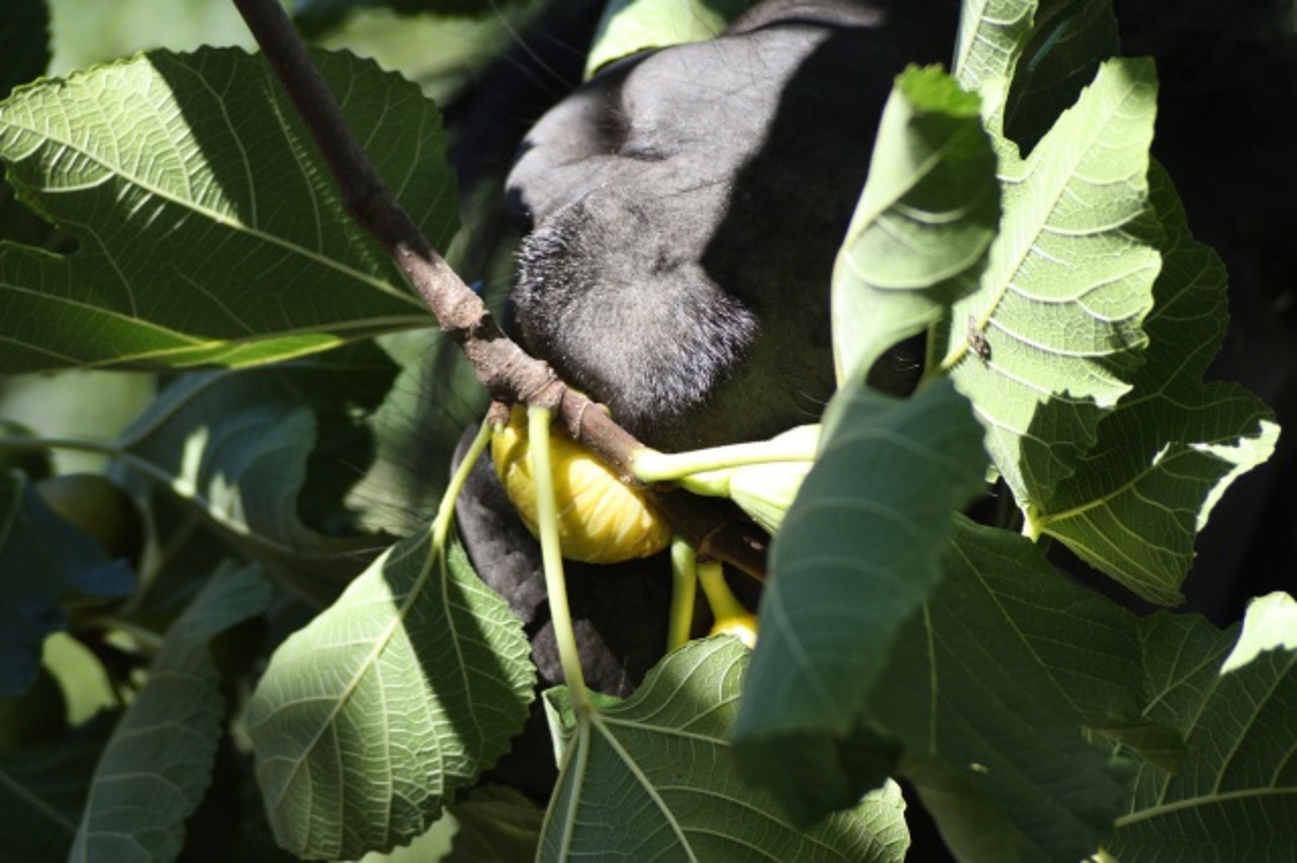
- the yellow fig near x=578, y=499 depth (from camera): 24 inches.
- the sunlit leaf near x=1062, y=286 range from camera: 22 inches.
